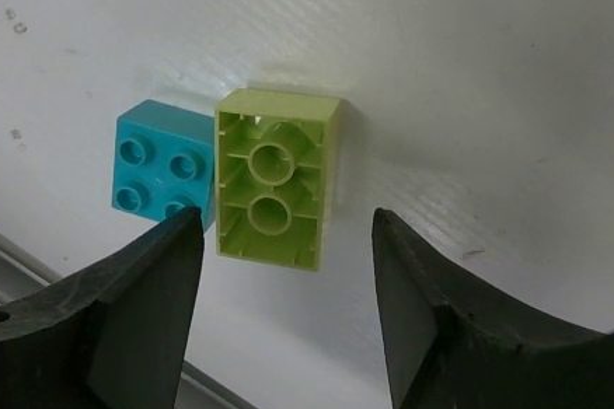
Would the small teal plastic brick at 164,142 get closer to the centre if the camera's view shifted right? no
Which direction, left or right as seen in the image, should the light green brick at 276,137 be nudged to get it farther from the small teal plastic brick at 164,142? right
